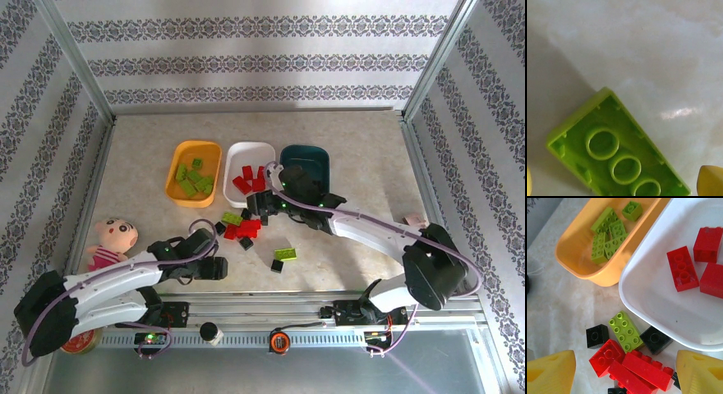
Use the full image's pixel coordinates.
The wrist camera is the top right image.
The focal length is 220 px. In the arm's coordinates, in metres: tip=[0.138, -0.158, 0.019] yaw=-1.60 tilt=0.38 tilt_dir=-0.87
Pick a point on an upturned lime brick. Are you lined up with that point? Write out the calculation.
Upturned lime brick: pixel (619, 169)
Going straight down, the gripper lands at: (614, 175)
Error right in the picture: about 0.002 m
Error up in the picture: about 0.003 m
Picture right, in the arm's axes = (cos(yaw), sin(yaw)) = (cos(-1.60), sin(-1.60)) = (-0.029, -1.000)
Picture up, in the arm's axes = (-sin(yaw), cos(yaw)) = (1.000, -0.029)
Move = error right * picture right + error up * picture up = 0.002 * (-0.029, -1.000) + 0.003 * (1.000, -0.029) = (0.003, -0.002) m
New position = tip + move = (0.138, -0.158) + (0.003, -0.002) = (0.141, -0.160) m
Distance to move = sqrt(0.003^2 + (-0.002)^2) = 0.004 m
Lined up (within 0.02 m)? 0.004 < 0.02, so yes
